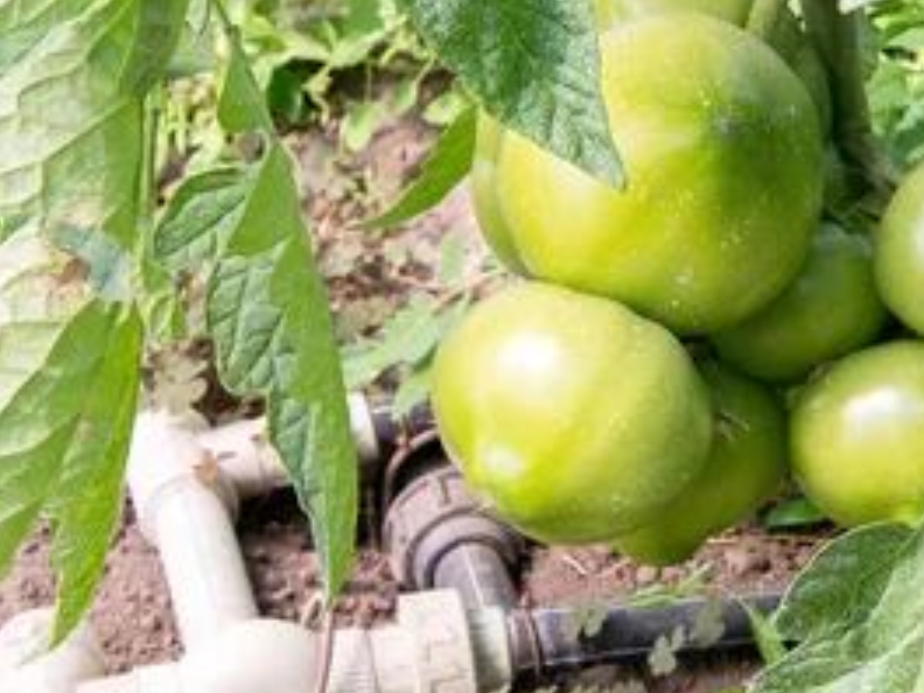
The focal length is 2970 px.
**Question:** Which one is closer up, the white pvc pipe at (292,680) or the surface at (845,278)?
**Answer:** surface at (845,278)

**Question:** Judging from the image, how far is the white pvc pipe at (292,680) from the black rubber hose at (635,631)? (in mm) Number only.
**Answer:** 129

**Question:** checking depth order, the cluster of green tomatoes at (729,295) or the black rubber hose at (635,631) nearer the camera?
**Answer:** cluster of green tomatoes

